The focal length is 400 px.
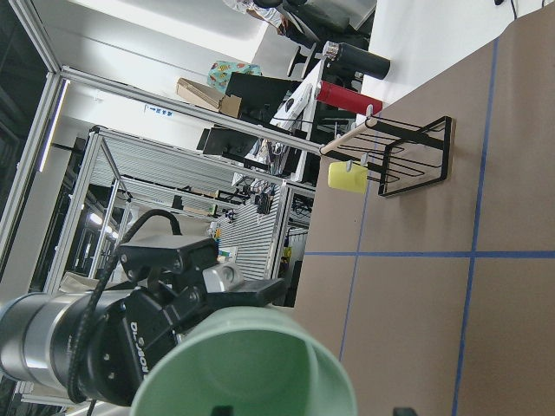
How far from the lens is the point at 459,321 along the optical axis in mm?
650

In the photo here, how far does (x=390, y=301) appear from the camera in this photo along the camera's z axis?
2.779 feet

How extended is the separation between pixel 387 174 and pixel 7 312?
2.666 feet

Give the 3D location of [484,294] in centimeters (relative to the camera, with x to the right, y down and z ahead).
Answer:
(31.7, 13.5, 61.2)

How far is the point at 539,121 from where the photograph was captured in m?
0.59

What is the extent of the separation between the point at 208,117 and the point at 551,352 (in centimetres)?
115.8

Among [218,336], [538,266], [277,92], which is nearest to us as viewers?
[218,336]

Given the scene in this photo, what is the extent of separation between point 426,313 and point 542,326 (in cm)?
23.3

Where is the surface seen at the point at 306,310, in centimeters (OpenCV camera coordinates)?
(9.2, 33.4, 128.0)

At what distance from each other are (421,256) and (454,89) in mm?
341

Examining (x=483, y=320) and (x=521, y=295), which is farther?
(x=483, y=320)

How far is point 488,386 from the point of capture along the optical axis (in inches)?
22.35

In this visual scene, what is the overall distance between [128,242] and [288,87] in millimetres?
1948

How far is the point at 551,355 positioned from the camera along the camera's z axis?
1.612 feet

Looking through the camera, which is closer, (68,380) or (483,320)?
(68,380)

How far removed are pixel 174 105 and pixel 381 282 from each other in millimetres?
894

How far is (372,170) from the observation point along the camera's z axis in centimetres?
98.6

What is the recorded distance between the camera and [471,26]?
0.98 metres

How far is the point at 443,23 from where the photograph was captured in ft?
3.60

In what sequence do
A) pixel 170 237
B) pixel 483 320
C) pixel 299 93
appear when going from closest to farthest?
pixel 170 237, pixel 483 320, pixel 299 93

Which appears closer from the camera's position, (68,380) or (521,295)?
(68,380)

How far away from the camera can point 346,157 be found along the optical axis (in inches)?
37.93

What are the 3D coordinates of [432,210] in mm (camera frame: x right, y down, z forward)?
(302, 7, 783)
